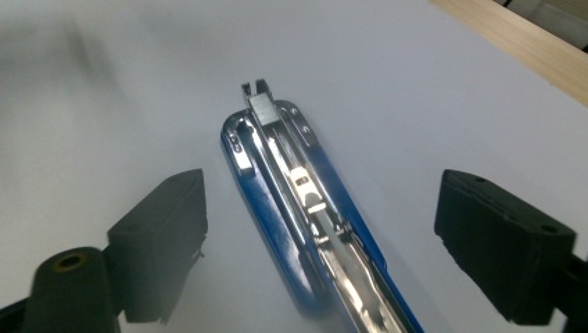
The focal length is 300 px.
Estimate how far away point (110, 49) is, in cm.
27.2
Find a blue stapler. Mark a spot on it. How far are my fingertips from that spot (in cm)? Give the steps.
Where the fingertips would meet: pixel (317, 183), depth ≈ 11.2 cm
Blue stapler: pixel (327, 254), depth ≈ 13.2 cm
Ahead = object depth − fingertip depth = 13.2 − 11.2 = 2.0 cm
Right of the fingertips ≈ 0.6 cm
Down from the fingertips ≈ 3.2 cm
Distance = √(ahead² + right² + down²) = √(2.0² + 0.6² + 3.2²) = 3.8 cm
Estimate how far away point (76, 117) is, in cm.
22.4
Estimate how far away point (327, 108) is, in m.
0.225
